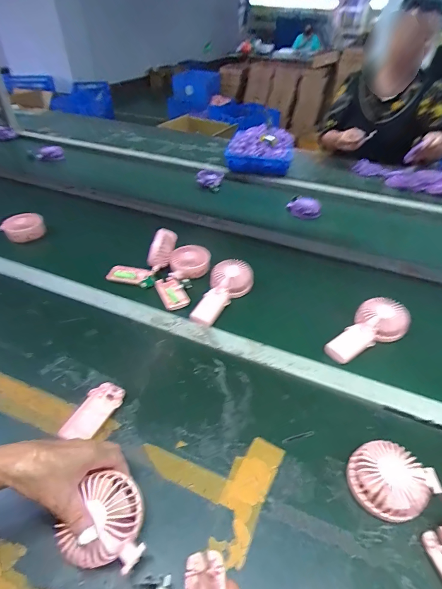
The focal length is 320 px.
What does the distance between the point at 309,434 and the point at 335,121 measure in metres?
1.522

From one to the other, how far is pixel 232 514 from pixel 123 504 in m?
0.135

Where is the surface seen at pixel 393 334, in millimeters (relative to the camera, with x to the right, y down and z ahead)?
(332, 78, 621)

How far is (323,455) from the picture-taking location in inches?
18.11

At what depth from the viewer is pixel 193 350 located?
23.21 inches

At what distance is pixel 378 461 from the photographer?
1.363 feet

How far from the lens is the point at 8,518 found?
0.387 meters

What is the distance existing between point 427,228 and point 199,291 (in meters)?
0.809

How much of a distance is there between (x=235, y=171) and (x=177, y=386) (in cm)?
95.4

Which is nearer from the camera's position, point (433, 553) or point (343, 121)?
point (433, 553)

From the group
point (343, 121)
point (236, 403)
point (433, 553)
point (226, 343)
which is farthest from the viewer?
point (343, 121)

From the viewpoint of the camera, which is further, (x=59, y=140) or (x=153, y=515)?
(x=59, y=140)

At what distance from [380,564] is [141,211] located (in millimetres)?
1031

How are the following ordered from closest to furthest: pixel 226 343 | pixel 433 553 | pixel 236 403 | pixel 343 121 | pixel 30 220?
pixel 433 553, pixel 236 403, pixel 226 343, pixel 30 220, pixel 343 121

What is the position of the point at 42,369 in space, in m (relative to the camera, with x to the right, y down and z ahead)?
(-0.303, 0.128, 0.547)

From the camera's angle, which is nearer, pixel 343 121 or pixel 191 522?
pixel 191 522

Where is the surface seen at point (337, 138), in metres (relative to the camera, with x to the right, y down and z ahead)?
(0.488, -0.650, 1.345)

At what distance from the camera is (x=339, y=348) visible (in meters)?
0.593

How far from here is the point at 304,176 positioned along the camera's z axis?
130.5 centimetres

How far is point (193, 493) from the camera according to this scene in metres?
0.411

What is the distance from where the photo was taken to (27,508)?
39.6 cm

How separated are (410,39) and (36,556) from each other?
6.093ft

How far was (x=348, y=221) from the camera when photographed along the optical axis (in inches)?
42.68
